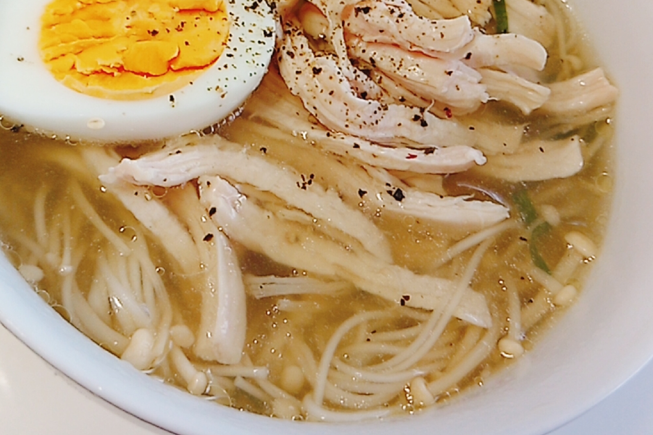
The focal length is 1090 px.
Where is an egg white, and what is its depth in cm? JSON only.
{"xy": [77, 113], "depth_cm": 18.4}
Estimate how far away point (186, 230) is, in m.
0.188
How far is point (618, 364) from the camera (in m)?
0.161
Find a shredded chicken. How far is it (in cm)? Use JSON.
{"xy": [330, 256], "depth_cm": 18.8}
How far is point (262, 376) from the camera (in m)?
0.178
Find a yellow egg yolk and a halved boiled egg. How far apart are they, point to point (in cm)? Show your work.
Yellow egg yolk: at (133, 33), depth ≈ 19.1 cm
Halved boiled egg: at (114, 41), depth ≈ 18.9 cm
Gap across the image ≈ 0.3 cm
Depth gap = 19.1 - 18.9 = 0.2 cm
Distance = √(gap across the image² + depth gap²) = √(0.3² + 0.2²) = 0.4 cm
